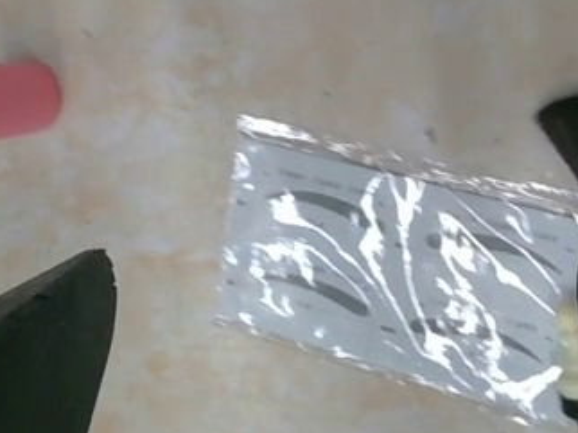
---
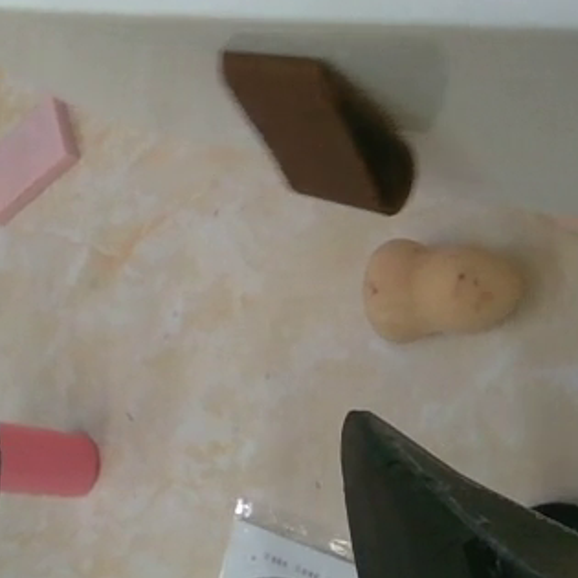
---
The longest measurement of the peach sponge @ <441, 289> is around 2.3 inches.
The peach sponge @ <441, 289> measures 1.3 inches across.
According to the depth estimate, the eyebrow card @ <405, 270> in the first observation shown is 12.2 inches from the camera.
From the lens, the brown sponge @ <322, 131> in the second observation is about 4.7 inches away.
